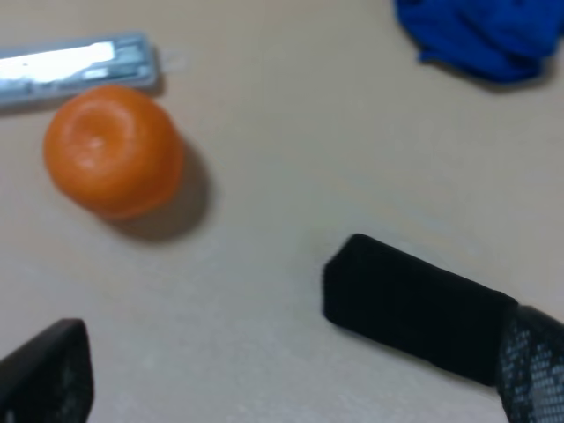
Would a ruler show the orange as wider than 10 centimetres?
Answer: No
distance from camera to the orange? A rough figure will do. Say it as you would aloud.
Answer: Twenty-eight centimetres
